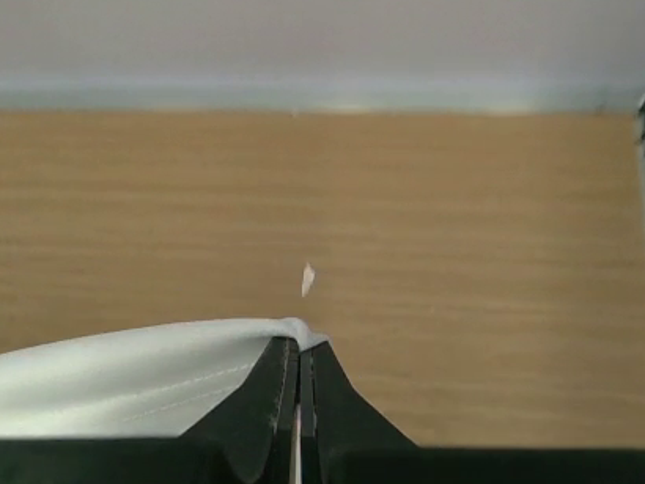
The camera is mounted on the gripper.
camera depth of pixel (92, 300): 59.6 cm
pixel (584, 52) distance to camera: 58.6 cm
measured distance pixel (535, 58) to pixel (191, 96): 35.8 cm
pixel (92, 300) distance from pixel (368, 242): 27.6 cm
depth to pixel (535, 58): 60.0 cm
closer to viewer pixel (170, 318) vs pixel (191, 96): Pixel (170, 318)
